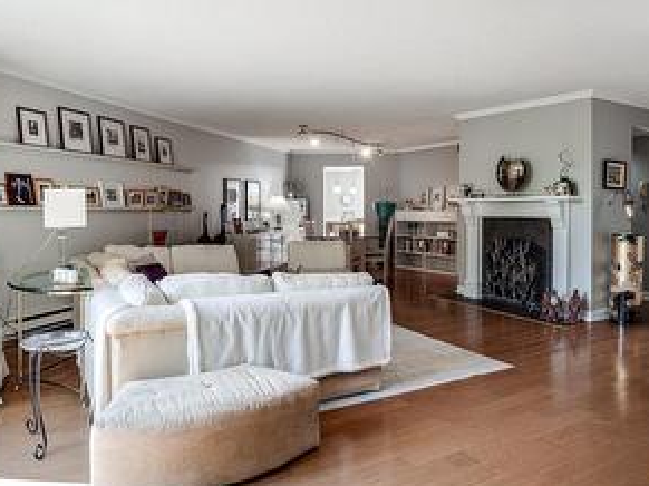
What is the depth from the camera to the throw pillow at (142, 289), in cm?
278.3
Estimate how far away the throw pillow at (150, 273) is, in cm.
489.1
